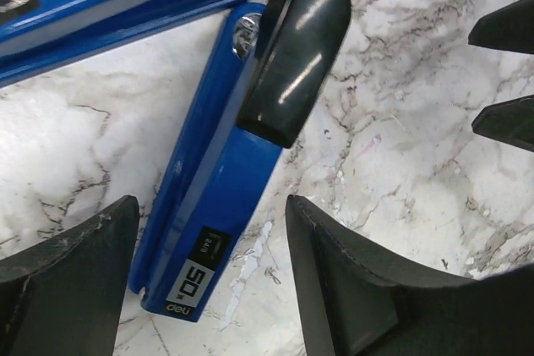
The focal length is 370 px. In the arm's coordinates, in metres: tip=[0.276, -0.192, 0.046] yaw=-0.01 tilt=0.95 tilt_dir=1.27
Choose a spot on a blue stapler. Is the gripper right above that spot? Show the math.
Blue stapler: at (279, 42)
Where the gripper would land: (213, 203)
Offset right in the image ≈ 0.013 m
Offset up in the image ≈ 0.058 m
Image right, in the arm's axes = (cos(yaw), sin(yaw)) = (cos(-0.01), sin(-0.01)) = (1.000, -0.010)
Image up, in the arm's axes = (-sin(yaw), cos(yaw)) = (0.010, 1.000)
Move = offset right × image right + offset up × image up = 0.013 × (1.000, -0.010) + 0.058 × (0.010, 1.000) = (0.014, 0.058) m
Goal = tip + move = (0.276, -0.192) + (0.014, 0.058) = (0.290, -0.134) m
Length of the move = √(0.014² + 0.058²) = 0.060 m
Lined up (within 0.02 m)? 0.060 ≥ 0.02, so no
